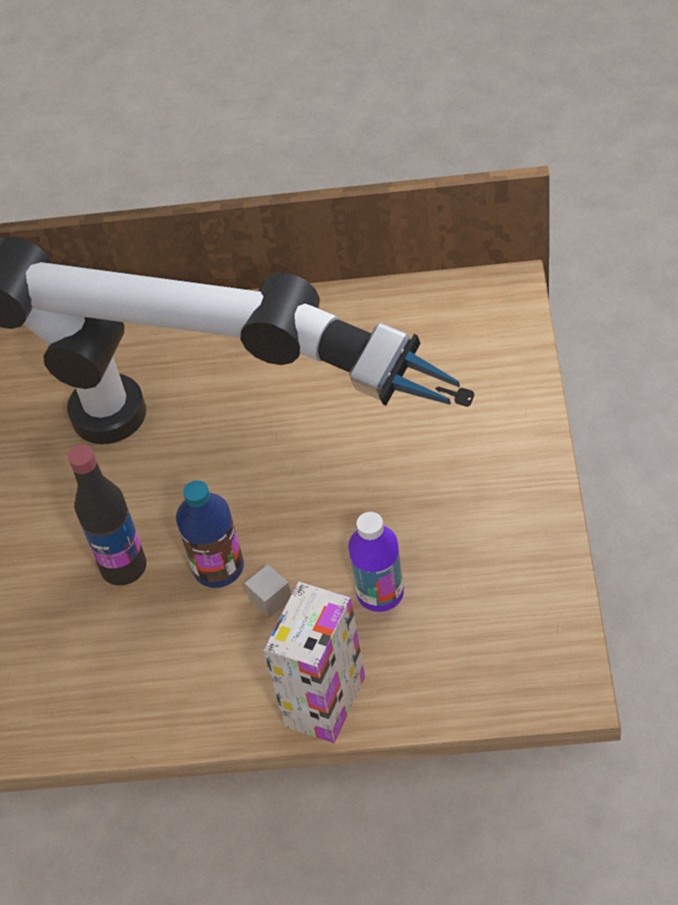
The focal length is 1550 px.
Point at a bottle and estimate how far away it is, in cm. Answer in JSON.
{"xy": [106, 520], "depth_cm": 184.0}
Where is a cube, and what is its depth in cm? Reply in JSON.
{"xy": [268, 590], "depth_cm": 187.4}
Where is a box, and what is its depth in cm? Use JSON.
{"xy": [315, 661], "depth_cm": 164.9}
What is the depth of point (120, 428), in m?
2.068
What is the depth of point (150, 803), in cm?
247.7
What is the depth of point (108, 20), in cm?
374.8
